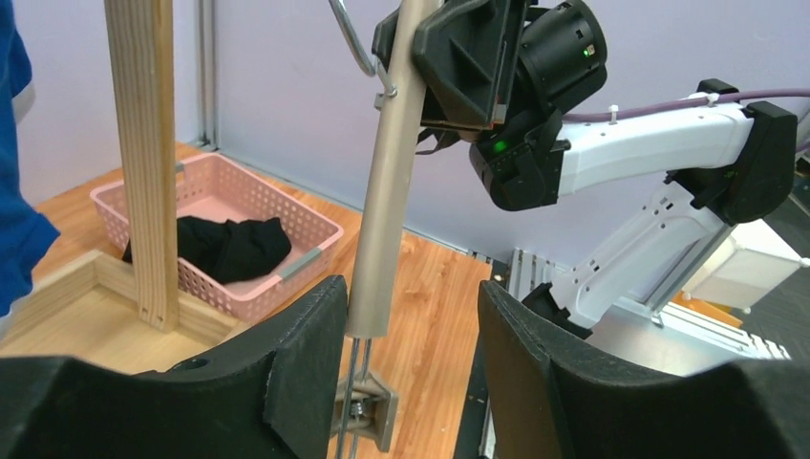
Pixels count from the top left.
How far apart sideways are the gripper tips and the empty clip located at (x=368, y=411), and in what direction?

15 millimeters left

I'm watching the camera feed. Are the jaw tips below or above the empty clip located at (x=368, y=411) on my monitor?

above

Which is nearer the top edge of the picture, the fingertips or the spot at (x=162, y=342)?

the fingertips

